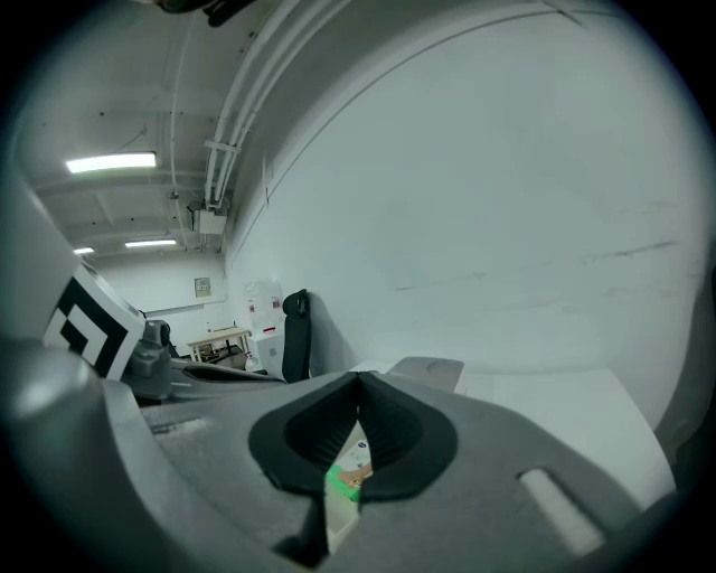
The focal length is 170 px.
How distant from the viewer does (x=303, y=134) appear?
40.32 inches

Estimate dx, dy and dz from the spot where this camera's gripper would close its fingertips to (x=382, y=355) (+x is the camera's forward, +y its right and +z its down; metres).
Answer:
(0.636, 0.110, 0.263)

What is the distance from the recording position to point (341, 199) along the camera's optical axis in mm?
815

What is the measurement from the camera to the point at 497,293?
423 millimetres

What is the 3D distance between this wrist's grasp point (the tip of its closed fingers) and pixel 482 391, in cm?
49.2

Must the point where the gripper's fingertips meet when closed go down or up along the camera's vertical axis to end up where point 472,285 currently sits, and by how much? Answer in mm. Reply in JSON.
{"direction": "up", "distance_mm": 56}

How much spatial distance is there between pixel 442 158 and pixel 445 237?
0.949 ft

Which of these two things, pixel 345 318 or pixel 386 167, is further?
pixel 345 318

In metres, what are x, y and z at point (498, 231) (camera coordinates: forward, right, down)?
(0.402, 0.407, -0.164)

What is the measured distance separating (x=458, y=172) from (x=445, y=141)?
138mm

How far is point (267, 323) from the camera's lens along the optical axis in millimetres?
1361

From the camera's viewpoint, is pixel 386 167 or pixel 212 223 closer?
pixel 386 167

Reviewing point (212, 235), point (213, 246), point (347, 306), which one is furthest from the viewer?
point (213, 246)

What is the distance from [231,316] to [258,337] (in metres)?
4.462

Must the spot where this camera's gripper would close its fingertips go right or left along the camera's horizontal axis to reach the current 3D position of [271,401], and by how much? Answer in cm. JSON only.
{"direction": "left", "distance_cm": 3.2}

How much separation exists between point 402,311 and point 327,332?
0.546 m

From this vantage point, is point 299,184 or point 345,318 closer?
point 345,318

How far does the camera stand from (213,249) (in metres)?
4.359

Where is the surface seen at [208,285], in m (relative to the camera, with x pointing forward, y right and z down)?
(4.259, -4.733, -0.025)

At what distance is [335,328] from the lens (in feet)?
3.138

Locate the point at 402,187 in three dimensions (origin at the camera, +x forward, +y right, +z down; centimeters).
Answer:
(59.2, 16.5, -38.6)

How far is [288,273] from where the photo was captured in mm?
1299

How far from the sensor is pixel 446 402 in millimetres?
65

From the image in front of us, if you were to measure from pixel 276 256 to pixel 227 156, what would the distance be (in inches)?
55.23

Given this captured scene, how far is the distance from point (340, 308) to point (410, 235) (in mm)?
519

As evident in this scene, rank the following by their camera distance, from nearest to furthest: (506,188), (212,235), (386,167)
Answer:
(506,188)
(386,167)
(212,235)

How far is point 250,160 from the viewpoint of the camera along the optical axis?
2.015 m
